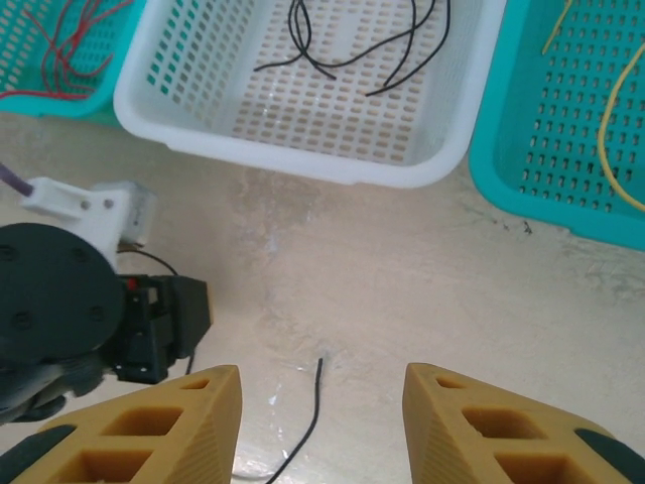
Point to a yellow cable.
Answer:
[602,137]

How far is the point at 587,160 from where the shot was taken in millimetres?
316

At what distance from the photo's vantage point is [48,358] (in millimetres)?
148

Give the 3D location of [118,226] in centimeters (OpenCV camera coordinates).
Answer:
(-12.4, -0.8, 24.3)

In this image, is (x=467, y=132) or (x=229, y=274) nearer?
(x=467, y=132)

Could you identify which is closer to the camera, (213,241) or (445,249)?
(445,249)

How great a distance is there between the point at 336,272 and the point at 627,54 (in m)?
0.306

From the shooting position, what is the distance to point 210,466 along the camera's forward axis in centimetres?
7.2

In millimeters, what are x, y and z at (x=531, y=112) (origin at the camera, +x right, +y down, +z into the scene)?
(179, -107, 333)

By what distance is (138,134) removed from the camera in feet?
0.964

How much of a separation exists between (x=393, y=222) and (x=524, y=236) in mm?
105

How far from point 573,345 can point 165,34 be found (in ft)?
1.322

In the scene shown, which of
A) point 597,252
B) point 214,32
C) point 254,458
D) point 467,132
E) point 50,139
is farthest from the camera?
point 50,139

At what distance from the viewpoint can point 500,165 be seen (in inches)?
11.78

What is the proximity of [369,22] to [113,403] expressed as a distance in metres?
0.402

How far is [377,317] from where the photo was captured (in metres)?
0.330

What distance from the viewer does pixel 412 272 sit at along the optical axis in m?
0.331

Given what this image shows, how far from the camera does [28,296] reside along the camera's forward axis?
5.77 inches
